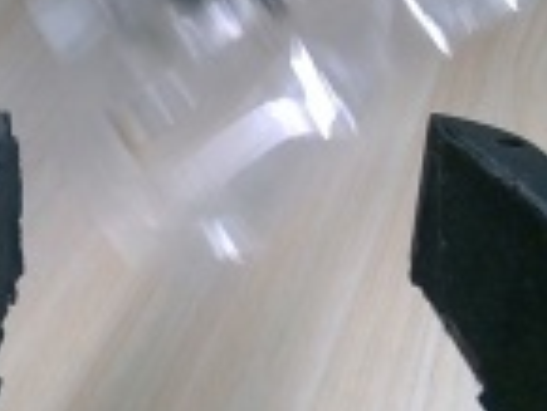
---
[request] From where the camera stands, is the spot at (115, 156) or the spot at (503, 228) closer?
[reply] spot at (503, 228)
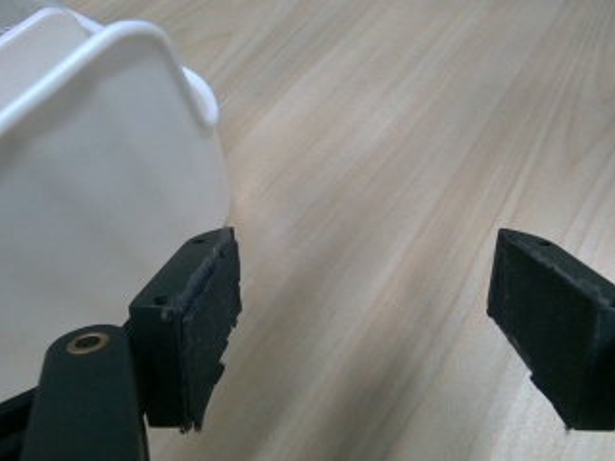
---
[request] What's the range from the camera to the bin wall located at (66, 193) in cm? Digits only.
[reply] 8.0
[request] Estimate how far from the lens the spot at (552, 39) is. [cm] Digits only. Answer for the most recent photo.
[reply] 19.3
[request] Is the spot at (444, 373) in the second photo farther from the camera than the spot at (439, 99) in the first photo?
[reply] No
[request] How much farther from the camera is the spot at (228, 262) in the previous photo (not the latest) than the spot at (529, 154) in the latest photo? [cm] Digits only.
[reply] 3.2
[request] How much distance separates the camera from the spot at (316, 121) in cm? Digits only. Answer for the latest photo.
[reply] 17.9
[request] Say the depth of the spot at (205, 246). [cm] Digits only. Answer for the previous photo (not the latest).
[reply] 19.6
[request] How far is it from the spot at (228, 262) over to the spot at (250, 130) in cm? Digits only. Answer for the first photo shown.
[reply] 4.0
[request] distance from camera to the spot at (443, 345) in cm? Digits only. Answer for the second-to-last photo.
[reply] 19.9
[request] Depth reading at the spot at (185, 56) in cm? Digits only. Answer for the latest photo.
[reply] 20.2
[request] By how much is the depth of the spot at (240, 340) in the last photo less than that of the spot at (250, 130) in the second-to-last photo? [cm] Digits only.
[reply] 8.0
